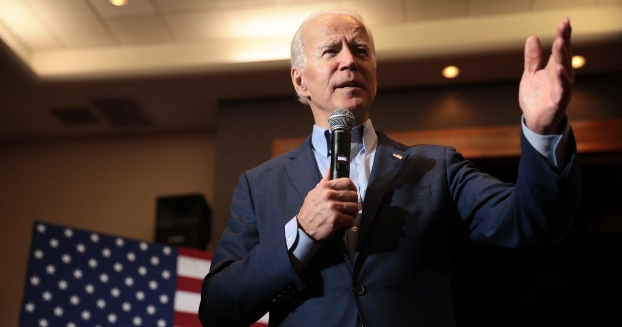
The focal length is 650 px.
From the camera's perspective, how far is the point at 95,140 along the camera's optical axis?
643cm

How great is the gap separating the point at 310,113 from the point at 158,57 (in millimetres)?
1308

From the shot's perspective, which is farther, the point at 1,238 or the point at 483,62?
the point at 1,238

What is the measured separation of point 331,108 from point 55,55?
4.27m

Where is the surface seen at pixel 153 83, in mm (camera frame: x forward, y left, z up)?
(5316, 1292, 651)

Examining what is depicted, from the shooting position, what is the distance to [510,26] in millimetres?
4910

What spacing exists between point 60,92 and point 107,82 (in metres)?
0.49

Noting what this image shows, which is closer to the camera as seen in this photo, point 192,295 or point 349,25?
point 349,25

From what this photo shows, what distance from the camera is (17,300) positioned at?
18.9ft

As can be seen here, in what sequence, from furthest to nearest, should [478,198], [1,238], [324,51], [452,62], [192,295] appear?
1. [1,238]
2. [452,62]
3. [192,295]
4. [324,51]
5. [478,198]

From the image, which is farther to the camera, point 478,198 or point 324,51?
point 324,51

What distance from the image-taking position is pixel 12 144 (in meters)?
6.54

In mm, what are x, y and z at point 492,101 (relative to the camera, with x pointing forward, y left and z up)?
(5324, -1485, 508)

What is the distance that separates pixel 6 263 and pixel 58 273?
2.66 meters

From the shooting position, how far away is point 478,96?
17.6 feet

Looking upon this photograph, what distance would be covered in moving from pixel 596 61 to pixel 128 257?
3790mm

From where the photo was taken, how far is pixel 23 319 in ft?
11.5

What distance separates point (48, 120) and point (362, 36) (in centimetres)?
494

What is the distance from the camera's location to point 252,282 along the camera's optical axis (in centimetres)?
138

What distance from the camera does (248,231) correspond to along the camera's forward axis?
159 cm

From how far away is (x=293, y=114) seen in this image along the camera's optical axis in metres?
5.48

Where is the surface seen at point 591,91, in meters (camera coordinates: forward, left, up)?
(5.26, -2.27, 0.59)

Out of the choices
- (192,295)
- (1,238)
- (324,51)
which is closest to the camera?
(324,51)
